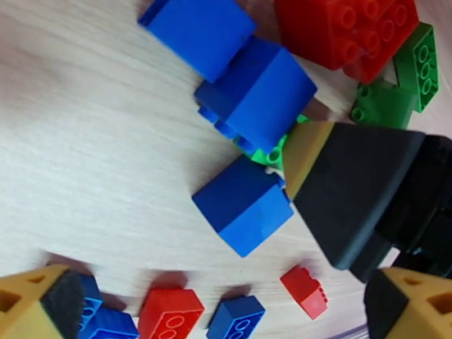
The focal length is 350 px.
[request] With focus locked on the green brick located at 415,61, does the blue lego located at 194,16 sit in front of the focus or behind the focus?
[reply] in front of the focus
[request] Would a student be correct in claiming the camera is closer to the blue lego located at 194,16 than to the green brick located at 415,61?
[reply] yes
[request] If I put my fingers on the right side of the glossy blue plastic brick located at 244,202, from the camera's view, are they between the glossy blue plastic brick located at 244,202 and the green brick located at 415,61?
[reply] yes
[request] If you counted objects on each side of the photo's vertical midline, which side's count, right or left, would include the green brick located at 415,61?
[reply] right
